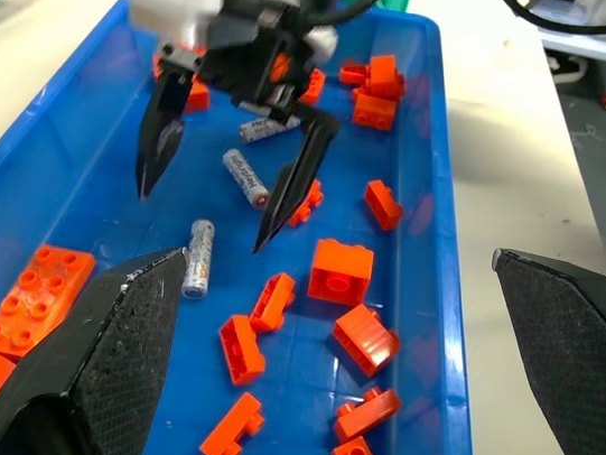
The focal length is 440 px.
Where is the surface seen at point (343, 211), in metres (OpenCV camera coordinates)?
(0.026, -0.011, 0.289)

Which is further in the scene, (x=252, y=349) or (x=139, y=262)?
(x=252, y=349)

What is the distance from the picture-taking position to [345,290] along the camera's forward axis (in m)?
0.238

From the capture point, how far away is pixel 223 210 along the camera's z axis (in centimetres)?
28.2

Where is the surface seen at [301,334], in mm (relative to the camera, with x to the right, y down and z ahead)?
(-1, 57, 235)

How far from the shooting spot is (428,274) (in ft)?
0.699

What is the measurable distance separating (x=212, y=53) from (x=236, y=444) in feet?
0.591

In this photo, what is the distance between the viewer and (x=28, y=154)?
0.770 feet

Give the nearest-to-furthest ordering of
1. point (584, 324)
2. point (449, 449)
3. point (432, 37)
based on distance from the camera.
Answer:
1. point (584, 324)
2. point (449, 449)
3. point (432, 37)

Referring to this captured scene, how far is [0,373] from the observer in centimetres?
18.8

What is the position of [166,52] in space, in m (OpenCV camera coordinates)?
(-0.075, -0.096, 0.242)

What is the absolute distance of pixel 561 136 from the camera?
38.8 cm

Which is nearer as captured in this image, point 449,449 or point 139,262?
point 139,262

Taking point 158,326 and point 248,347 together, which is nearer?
point 158,326

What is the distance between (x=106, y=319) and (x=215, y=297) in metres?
0.182

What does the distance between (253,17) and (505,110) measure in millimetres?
297

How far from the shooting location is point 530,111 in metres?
0.405

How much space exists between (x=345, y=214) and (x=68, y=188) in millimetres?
174

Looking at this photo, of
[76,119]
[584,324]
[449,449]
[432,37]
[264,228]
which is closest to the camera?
[584,324]

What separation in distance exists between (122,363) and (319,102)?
31.8cm

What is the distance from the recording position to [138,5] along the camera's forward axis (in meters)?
0.162

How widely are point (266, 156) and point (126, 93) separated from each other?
0.386 feet

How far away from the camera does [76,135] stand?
0.901ft
